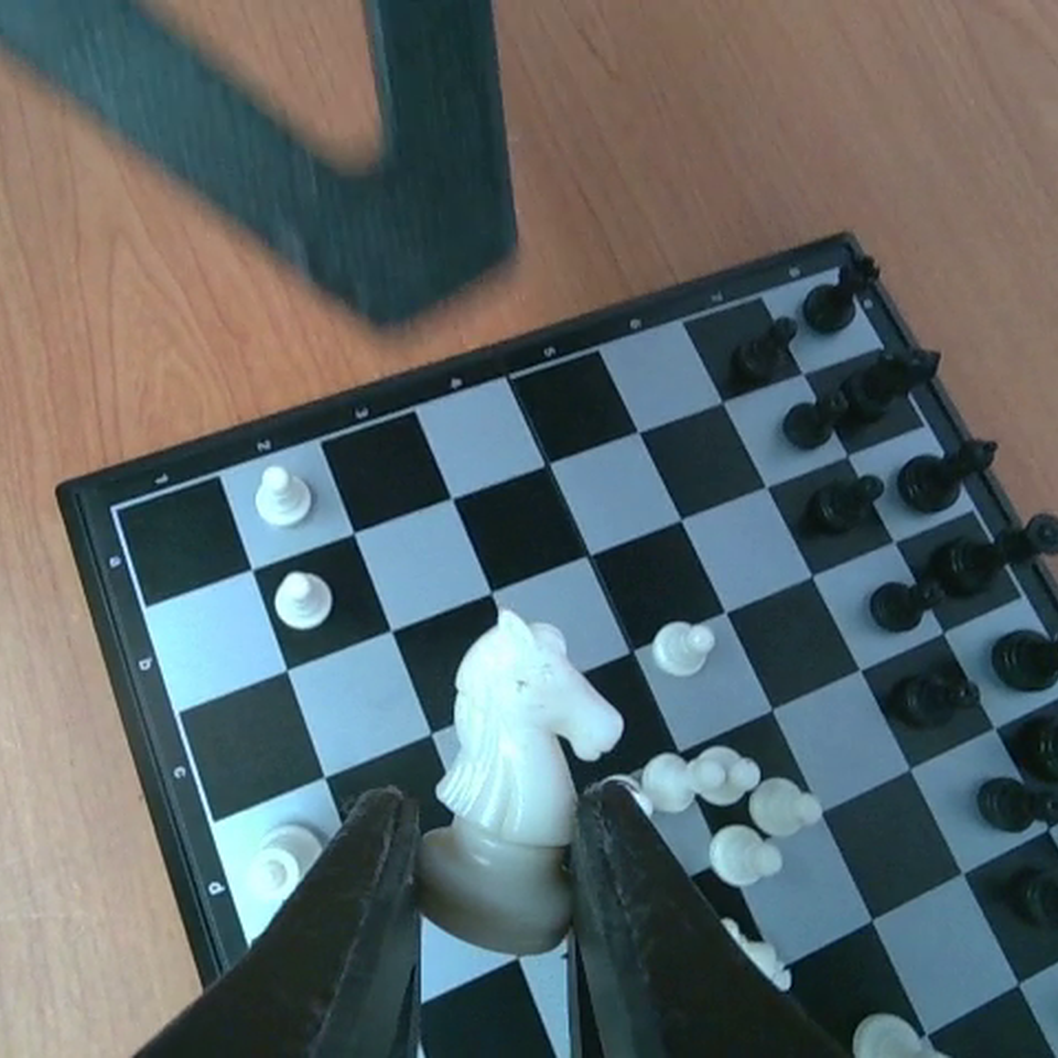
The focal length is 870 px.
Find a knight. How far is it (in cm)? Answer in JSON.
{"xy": [492, 882], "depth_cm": 8.2}
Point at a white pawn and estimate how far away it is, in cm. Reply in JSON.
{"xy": [781, 810], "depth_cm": 23.6}
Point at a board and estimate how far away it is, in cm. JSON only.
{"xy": [580, 474], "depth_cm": 27.1}
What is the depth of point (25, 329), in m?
0.284
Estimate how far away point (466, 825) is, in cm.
8.5
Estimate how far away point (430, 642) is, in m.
0.251
